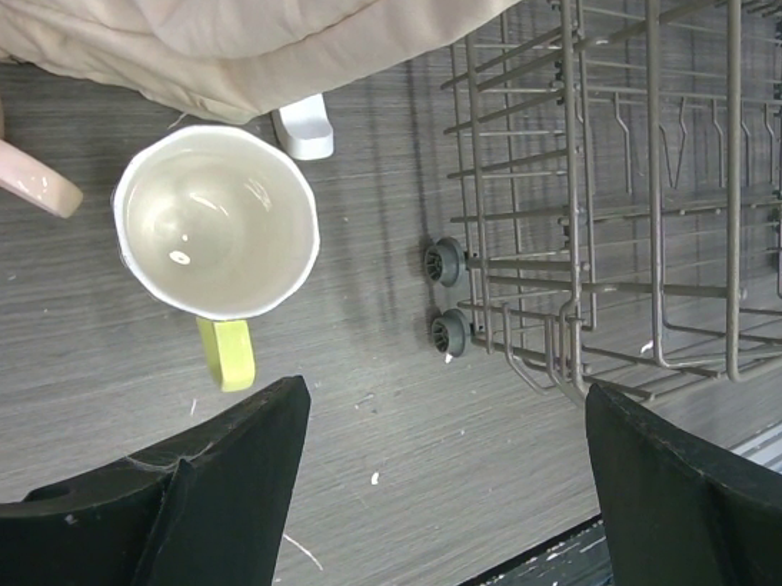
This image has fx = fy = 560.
Is the pink figured mug on the left or right of the gripper as seen in the photo?
A: right
B: left
B
From where this photo was taken, how far away is the pink figured mug?
A: 51.5 centimeters
B: 34.1 centimeters
C: 22.5 centimeters
D: 77.9 centimeters
C
